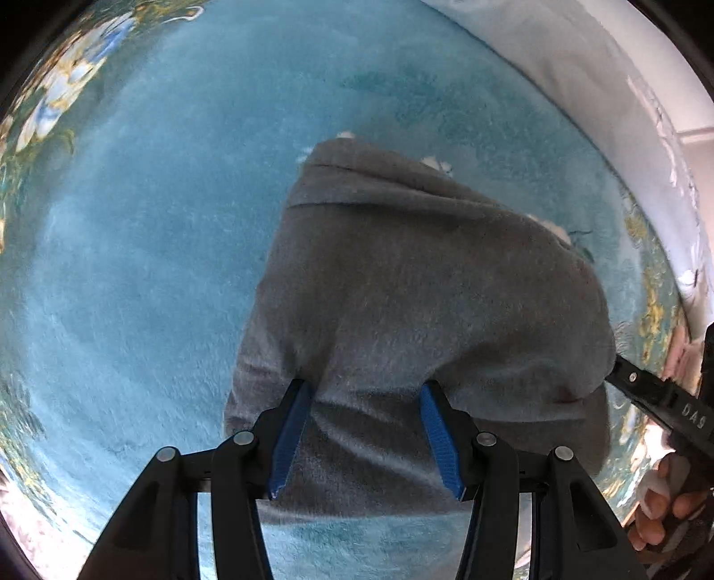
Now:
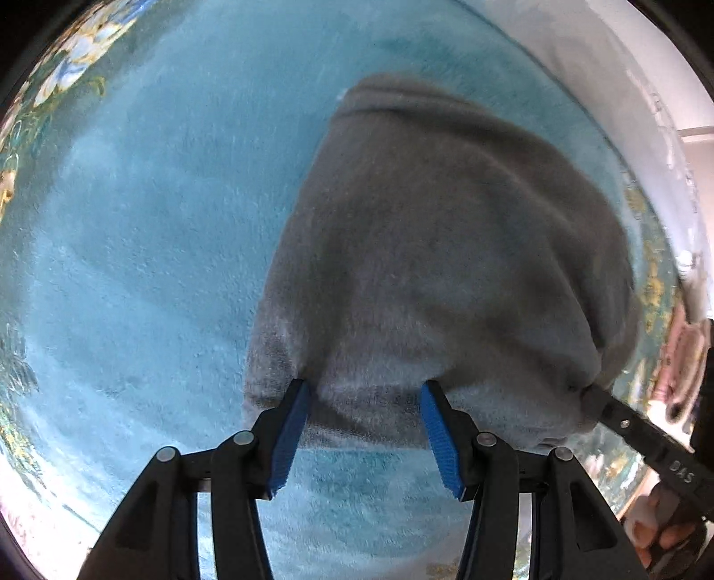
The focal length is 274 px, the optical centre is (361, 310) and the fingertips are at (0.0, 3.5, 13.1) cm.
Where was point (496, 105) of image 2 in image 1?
[482, 145]
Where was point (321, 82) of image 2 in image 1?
[281, 142]
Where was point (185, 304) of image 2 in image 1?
[166, 385]
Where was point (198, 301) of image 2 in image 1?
[177, 384]
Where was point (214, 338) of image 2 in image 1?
[195, 416]
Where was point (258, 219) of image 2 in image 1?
[223, 308]
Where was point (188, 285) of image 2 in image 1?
[167, 370]
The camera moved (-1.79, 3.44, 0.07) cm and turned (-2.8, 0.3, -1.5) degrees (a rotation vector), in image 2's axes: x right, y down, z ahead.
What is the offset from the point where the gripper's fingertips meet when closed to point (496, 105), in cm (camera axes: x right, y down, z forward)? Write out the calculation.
Match in image 1: (482, 145)
Lens distortion: too large to triangulate
Depth by eye: about 13.5 cm
Right of the camera: about 9.5 cm
Down from the camera: about -14.5 cm
Offset = (right, down, depth) - fingertips = (9.5, -14.5, 13.5) - (0.0, 3.5, 13.1) = (9.5, -18.0, 0.4) cm
Would closing now pinch that exact spot? no
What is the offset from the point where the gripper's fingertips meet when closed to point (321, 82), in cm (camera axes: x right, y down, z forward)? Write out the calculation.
Match in image 1: (281, 142)
Lens distortion: large, but it mostly cancels out here
With the camera's turn undone = (281, 142) rotated by (2.8, -0.3, 1.5) degrees = (282, 121)
Disparity in x = 282 - 321 = -39 px
Pixels from centre = 282 - 361 = -79 px
Depth = (focal length * move right - pixels from centre * move ahead) / disparity = (274 * (-1.79) - (-79) * 0.07) / (-39) = (-490.46 - (-5.53)) / (-39) = -484.93 / (-39) = 12.4 cm
Right of the camera: about -2.5 cm
Down from the camera: about -14.2 cm
Offset = (right, down, depth) - fingertips = (-2.5, -14.2, 12.4) - (0.0, 3.5, 13.1) = (-2.5, -17.7, -0.7) cm
Would closing now pinch that exact spot? no
